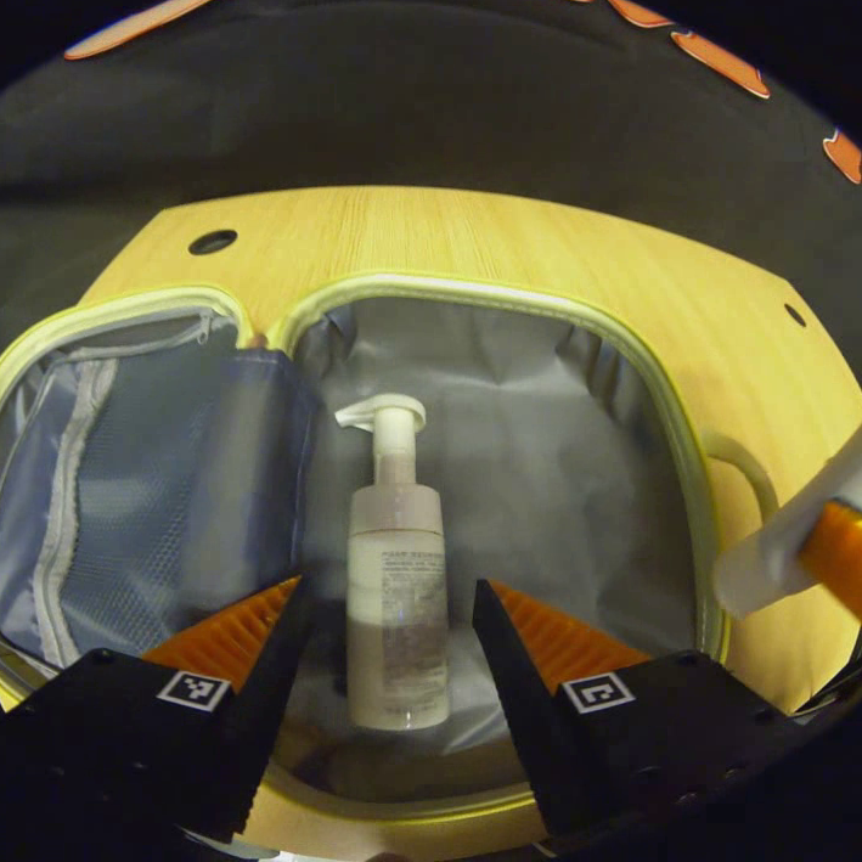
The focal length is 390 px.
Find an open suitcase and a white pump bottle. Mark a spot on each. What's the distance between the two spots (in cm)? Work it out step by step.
Open suitcase: at (468, 388), depth ≈ 25.0 cm
White pump bottle: at (396, 595), depth ≈ 13.5 cm
Gap in the image plane ≈ 11.3 cm
Depth gap = 25.0 - 13.5 = 11.5 cm
Straight-line distance = √(gap in the image plane² + depth gap²) = √(11.3² + 11.5²) = 16.1 cm
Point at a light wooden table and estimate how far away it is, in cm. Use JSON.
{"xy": [541, 248], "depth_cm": 36.1}
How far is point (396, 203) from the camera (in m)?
0.392
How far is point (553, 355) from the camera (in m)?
0.238
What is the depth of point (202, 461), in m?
0.156
